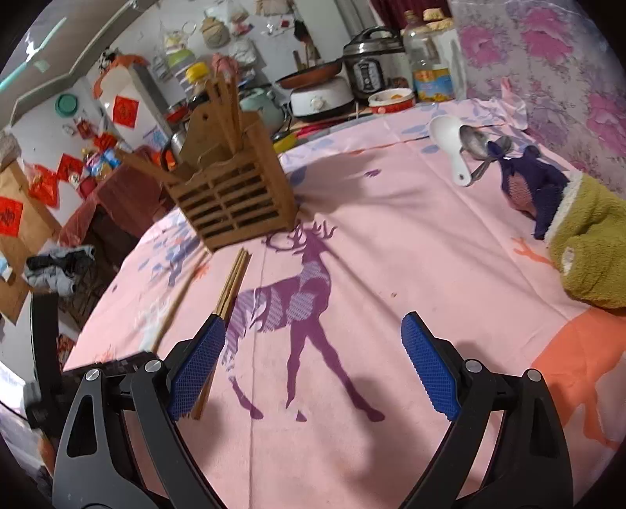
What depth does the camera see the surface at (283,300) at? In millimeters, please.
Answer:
Maybe 216mm.
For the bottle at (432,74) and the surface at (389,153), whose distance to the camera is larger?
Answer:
That would be the bottle at (432,74).
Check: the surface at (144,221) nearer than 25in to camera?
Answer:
Nope.
